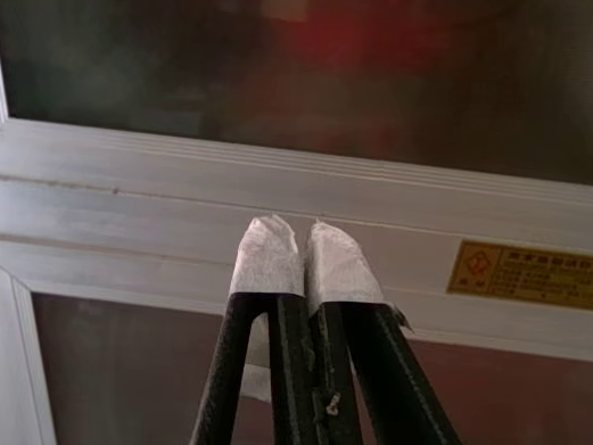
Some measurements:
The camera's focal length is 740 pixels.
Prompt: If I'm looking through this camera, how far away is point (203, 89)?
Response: Its depth is about 34.8 cm.

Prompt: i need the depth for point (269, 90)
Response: Around 34.7 cm.

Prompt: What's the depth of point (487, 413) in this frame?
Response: 44.3 cm or so.

